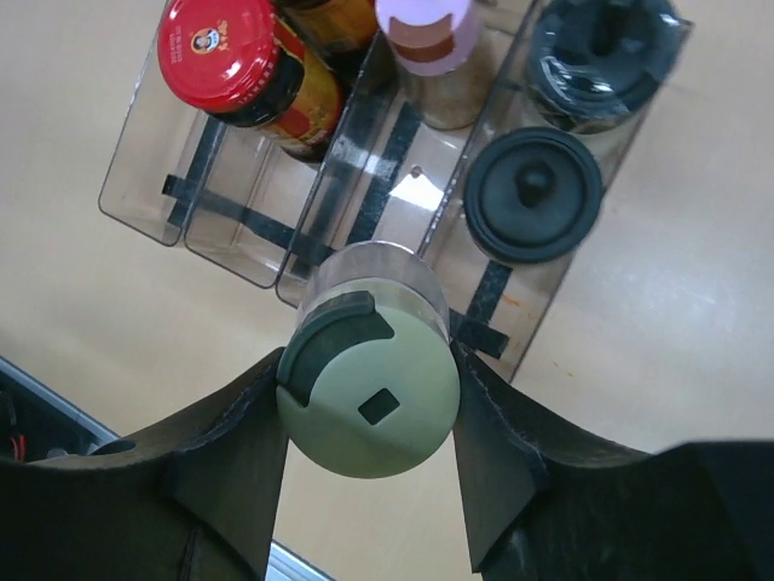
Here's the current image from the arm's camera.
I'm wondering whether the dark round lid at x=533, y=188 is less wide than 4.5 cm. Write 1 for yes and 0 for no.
0
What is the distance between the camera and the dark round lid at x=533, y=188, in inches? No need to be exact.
The dark round lid at x=533, y=188 appears at a camera distance of 8 in.
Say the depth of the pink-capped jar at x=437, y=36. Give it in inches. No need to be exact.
The camera sees the pink-capped jar at x=437, y=36 at a depth of 9 in.
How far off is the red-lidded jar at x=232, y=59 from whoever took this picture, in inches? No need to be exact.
The red-lidded jar at x=232, y=59 sits 9 in from the camera.
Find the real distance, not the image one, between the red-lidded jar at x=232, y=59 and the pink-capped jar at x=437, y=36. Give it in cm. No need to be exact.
The distance separating the red-lidded jar at x=232, y=59 and the pink-capped jar at x=437, y=36 is roughly 10 cm.
